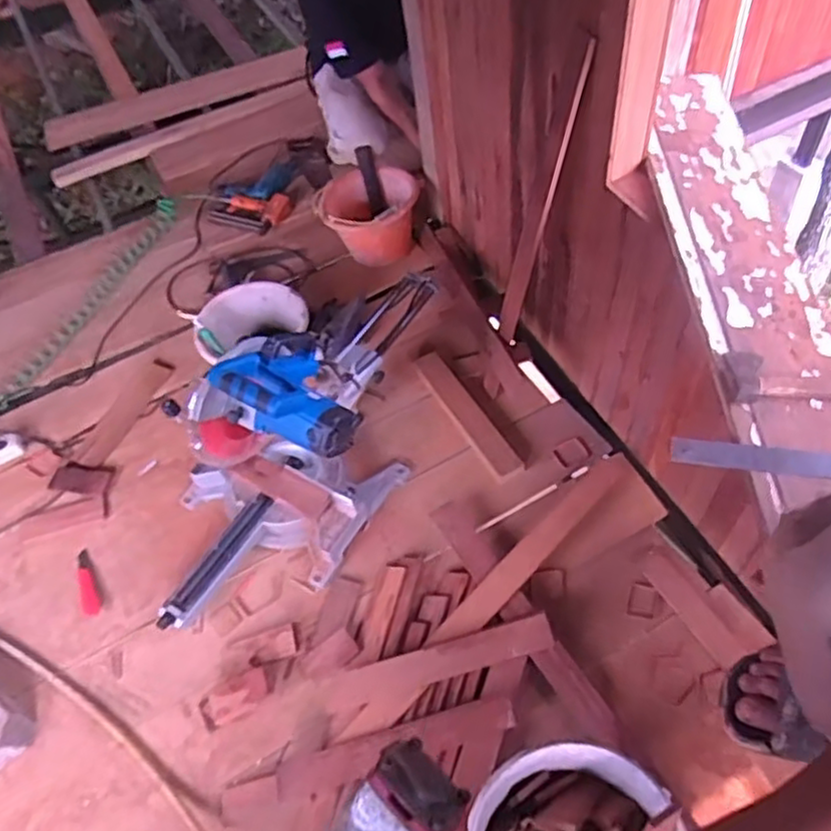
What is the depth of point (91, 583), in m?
1.573
